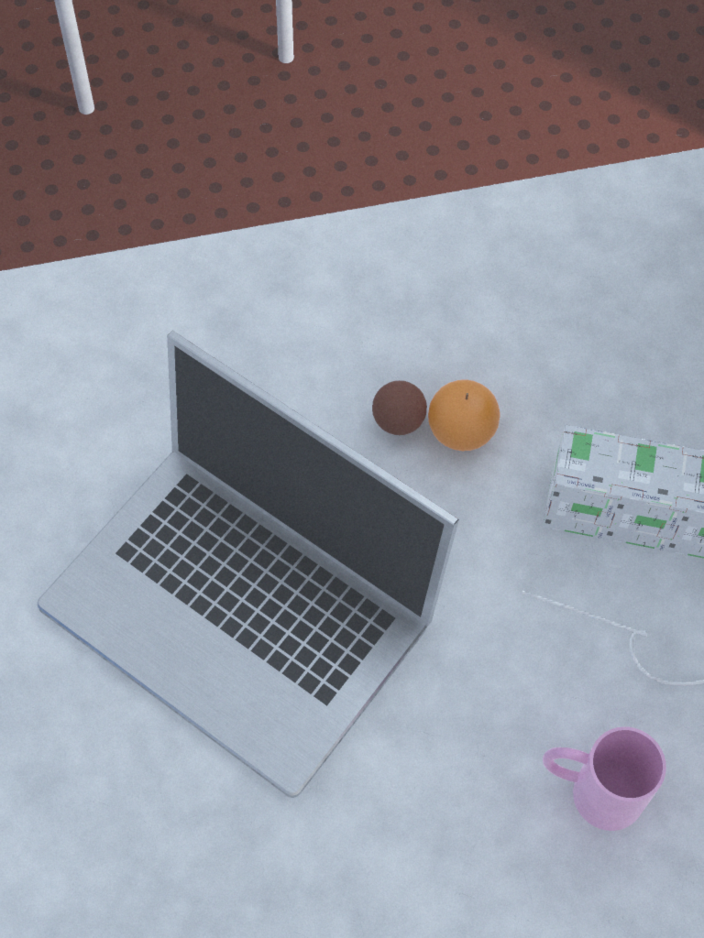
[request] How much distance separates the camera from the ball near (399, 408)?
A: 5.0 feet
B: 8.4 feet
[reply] A
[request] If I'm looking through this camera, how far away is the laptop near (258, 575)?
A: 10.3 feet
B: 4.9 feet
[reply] B
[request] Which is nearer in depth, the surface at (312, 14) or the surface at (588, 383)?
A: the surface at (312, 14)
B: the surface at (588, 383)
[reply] B
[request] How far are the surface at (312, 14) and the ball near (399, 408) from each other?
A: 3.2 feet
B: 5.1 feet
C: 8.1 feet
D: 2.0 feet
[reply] B
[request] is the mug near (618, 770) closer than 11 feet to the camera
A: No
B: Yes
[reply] B
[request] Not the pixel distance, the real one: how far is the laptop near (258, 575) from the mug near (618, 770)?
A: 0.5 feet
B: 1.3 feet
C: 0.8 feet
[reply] B
